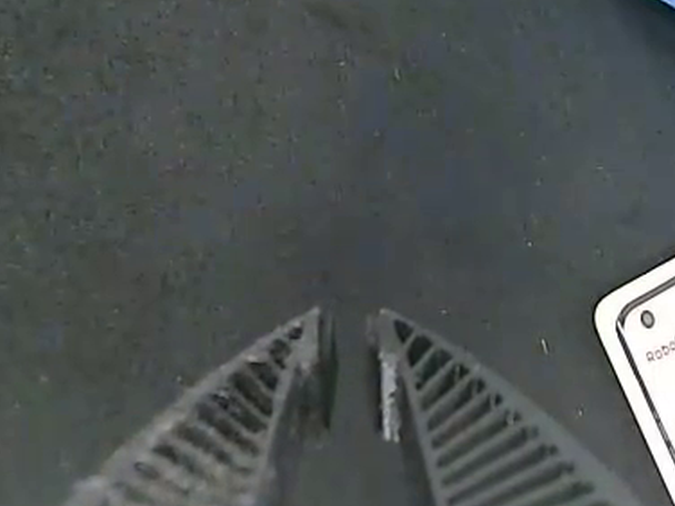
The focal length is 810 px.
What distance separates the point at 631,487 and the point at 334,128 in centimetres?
12.4

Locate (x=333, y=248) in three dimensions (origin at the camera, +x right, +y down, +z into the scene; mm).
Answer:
(-1, -1, 203)

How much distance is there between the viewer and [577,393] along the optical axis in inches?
8.54

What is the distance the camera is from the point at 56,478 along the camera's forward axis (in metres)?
0.17

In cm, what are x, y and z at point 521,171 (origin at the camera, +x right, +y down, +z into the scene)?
(5.2, -2.3, 22.5)

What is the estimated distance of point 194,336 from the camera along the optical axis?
18.9 centimetres

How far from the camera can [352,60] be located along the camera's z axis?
0.21 meters

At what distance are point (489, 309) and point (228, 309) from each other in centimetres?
6.8

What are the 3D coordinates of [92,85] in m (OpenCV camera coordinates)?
(-0.056, -0.039, 0.192)

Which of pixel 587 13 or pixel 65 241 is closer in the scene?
pixel 65 241

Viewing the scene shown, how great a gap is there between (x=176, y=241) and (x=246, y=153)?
28 millimetres

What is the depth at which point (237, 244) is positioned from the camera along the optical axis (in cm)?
19.6

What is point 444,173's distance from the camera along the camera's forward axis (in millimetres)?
217

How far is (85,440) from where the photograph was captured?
178mm

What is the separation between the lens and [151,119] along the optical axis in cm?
19.5

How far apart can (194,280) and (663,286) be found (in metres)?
0.13

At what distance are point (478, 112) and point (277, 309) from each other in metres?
0.08

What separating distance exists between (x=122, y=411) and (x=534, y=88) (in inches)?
5.54

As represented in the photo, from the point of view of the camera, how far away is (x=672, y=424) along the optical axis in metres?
0.22
